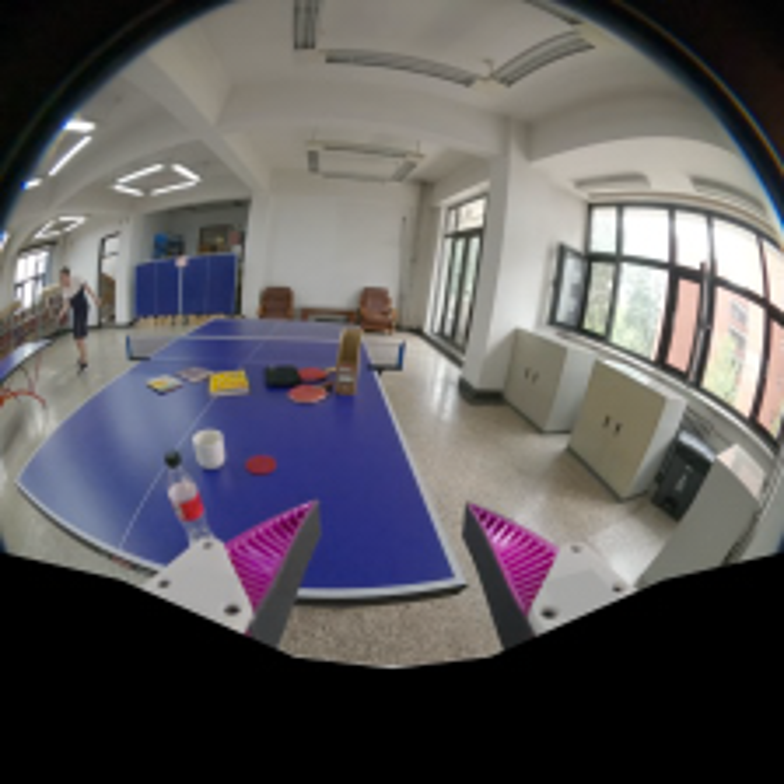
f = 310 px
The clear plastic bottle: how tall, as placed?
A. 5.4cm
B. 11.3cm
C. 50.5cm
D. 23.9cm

D.

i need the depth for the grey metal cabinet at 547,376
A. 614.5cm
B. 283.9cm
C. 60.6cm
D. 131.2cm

B.

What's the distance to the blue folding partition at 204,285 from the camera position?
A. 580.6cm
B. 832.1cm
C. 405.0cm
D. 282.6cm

A.

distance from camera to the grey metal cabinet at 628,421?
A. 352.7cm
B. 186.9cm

B.

